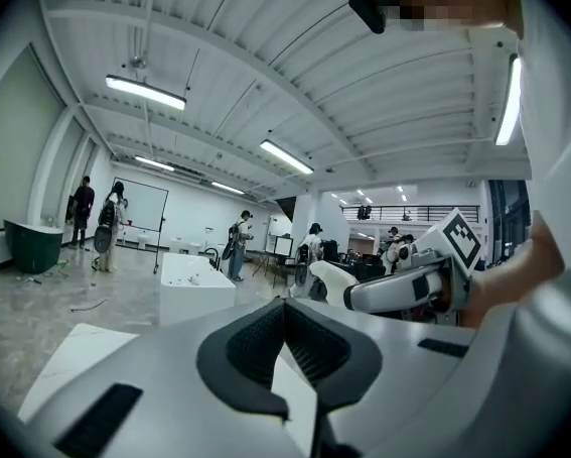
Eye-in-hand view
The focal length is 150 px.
<question>Give me the range from the camera to point (285, 173). (Unit: m)</question>
<answer>Roughly 3.98 metres.</answer>
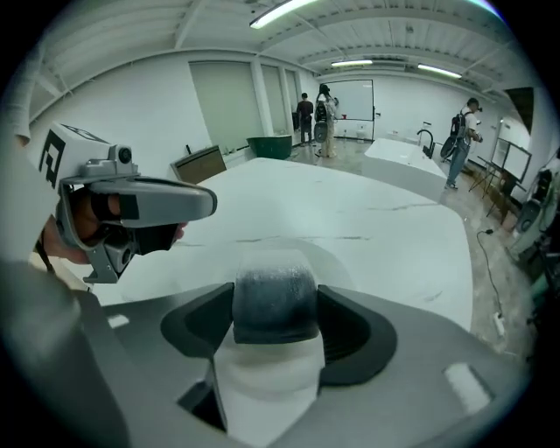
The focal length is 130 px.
<question>Give me the range from the camera to point (329, 120). (Unit: m)</question>
<answer>Roughly 2.29 metres.</answer>
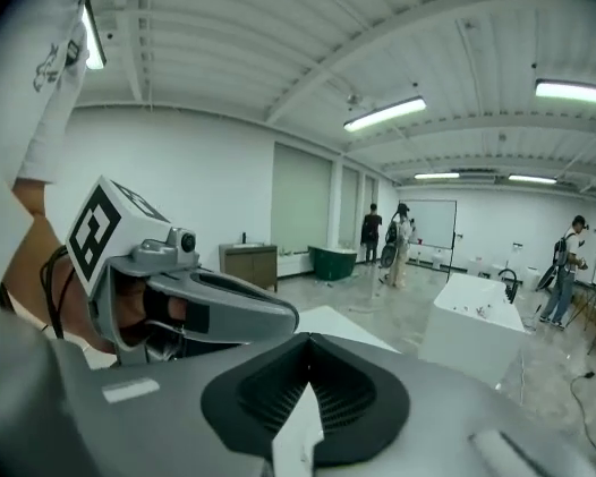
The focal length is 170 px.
<question>Give me the range from the camera to point (403, 104). (Unit: m)</question>
<answer>Roughly 1.58 metres.</answer>
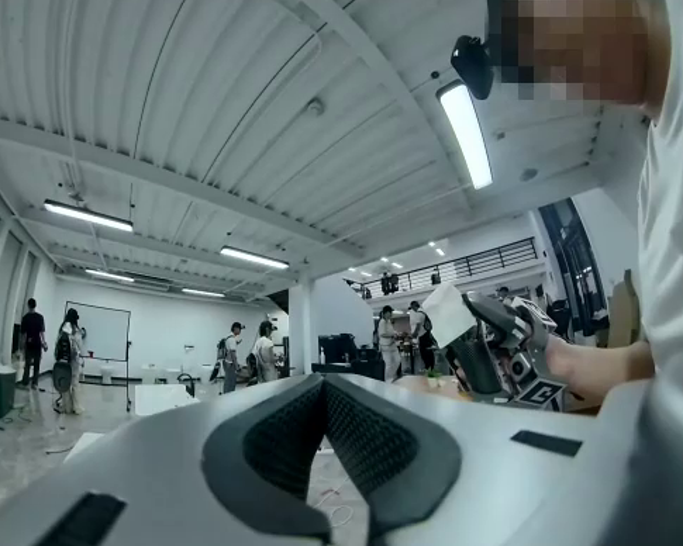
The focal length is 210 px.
<question>Give me the range from the camera to point (327, 190). (Unit: m)</question>
<answer>Roughly 2.39 metres.</answer>
